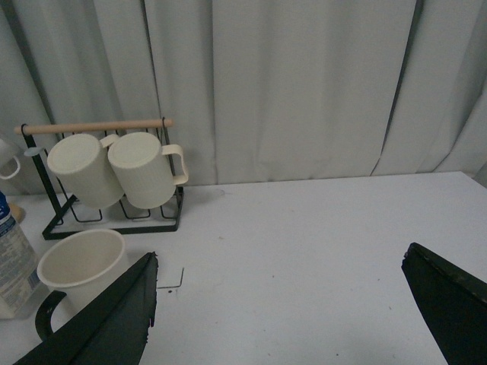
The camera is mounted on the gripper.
> Before grasping the cup at [80, 262], does the gripper need to go left? Return JSON.
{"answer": true}
> How far ahead, along the approach direction, is the cup at [80, 262] from the gripper fingers? I need it in inches. Return JSON.
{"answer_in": 8.3}
